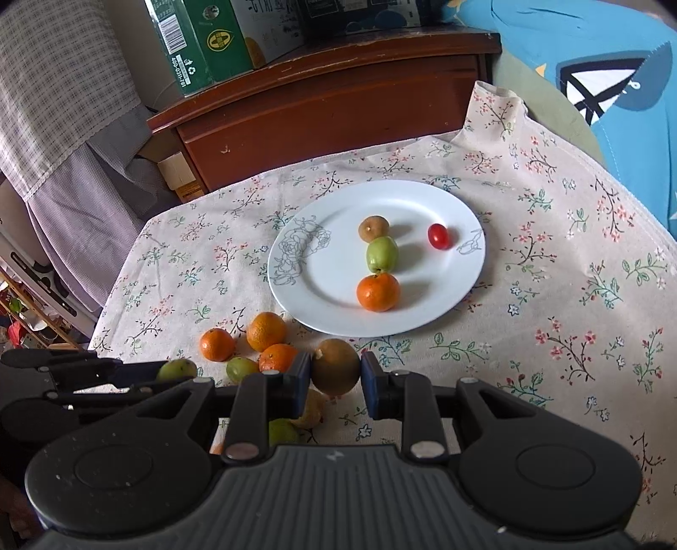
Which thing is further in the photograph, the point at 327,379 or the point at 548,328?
the point at 548,328

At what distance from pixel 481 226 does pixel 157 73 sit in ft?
2.85

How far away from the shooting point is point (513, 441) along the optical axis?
0.06 meters

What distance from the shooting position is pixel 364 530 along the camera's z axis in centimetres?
3.8

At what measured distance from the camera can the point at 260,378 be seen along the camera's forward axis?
0.309 feet

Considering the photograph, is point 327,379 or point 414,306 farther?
point 414,306

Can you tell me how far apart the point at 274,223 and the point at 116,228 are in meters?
0.43

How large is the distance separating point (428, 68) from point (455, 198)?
0.620ft

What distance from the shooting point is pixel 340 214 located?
13.53 inches

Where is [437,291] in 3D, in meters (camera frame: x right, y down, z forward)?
(0.082, 0.005, 0.242)

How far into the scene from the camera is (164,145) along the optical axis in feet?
1.96

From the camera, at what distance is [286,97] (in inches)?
14.03

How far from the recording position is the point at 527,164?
11.52 inches

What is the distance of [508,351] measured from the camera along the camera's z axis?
20.1cm

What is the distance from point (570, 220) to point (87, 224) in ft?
2.67

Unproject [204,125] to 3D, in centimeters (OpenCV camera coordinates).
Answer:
(-18.6, -22.6, 38.0)

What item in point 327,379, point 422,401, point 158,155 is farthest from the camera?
point 158,155
